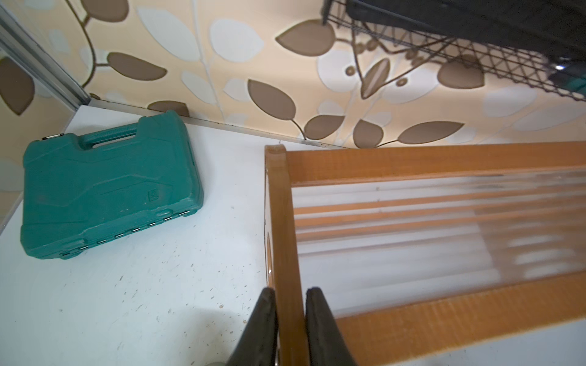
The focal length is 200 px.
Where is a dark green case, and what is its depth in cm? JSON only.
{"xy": [102, 192], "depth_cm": 32.5}
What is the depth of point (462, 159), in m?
0.134
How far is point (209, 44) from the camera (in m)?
0.318
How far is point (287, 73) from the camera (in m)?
0.347
